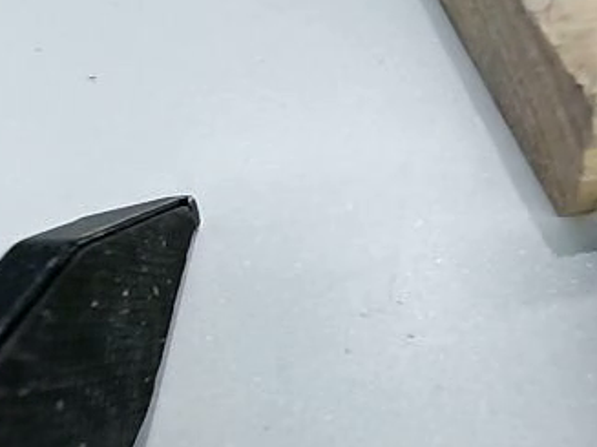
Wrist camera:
<question>How far does point x=141, y=93 lie from the point of view of this shot? Measure in centimetres. Tell me briefly.</question>
<answer>Point x=141, y=93 appears at a camera distance of 11.9 cm.</answer>
<question>Is point x=79, y=396 nearer to the camera than point x=499, y=17, or the other way round? Answer in a sentence.</question>
<answer>Of point x=499, y=17 and point x=79, y=396, the camera is closer to point x=79, y=396.</answer>
<question>Can you see whether point x=165, y=110 or point x=245, y=405 is farther from the camera? Answer in a sentence.</question>
<answer>Seen from the camera, of point x=165, y=110 and point x=245, y=405 the further one is point x=165, y=110.</answer>
<question>How far into the scene is point x=183, y=325, counting from the camera? Measure in centimetres. Tell me briefly.</question>
<answer>The picture puts point x=183, y=325 at a depth of 9.5 cm.</answer>
<question>Give an estimate of the distance between point x=141, y=93 and point x=245, y=405. Measure in centimetres. Tell me briefly.</question>
<answer>distance from point x=141, y=93 to point x=245, y=405 is roughly 6.7 cm</answer>
<question>Looking at this photo, what's the depth of point x=501, y=132? Measure in centimetres. Answer in a sentence.</question>
<answer>Relative to the camera, point x=501, y=132 sits at a depth of 10.2 cm.</answer>
<question>Give me the direct distance from point x=165, y=110 to point x=79, y=396. Measure in centimetres. Answer in a sentence.</question>
<answer>Taking depth into account, point x=165, y=110 and point x=79, y=396 are 6.1 cm apart.</answer>
